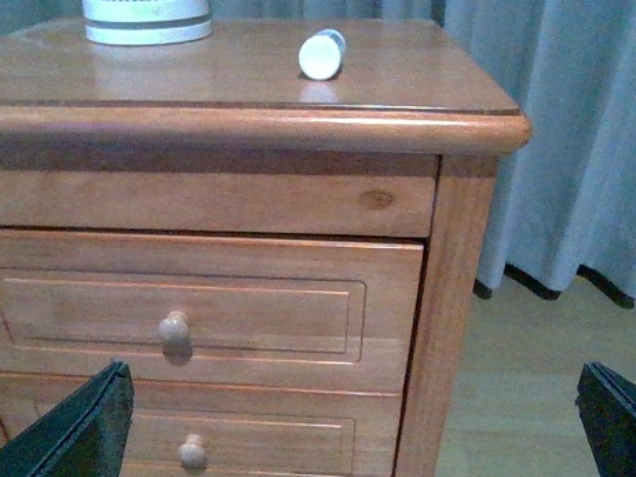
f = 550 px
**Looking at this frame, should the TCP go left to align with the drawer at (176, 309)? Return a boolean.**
True

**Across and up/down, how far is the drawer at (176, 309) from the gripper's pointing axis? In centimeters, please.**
In the end effector's frame, pointing the fingers straight at the drawer at (176, 309) calls for a shift of 11 cm to the left and 18 cm down.

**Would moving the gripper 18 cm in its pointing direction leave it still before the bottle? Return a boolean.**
True

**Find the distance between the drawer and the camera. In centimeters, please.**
Judging by eye, the drawer is 43 cm from the camera.

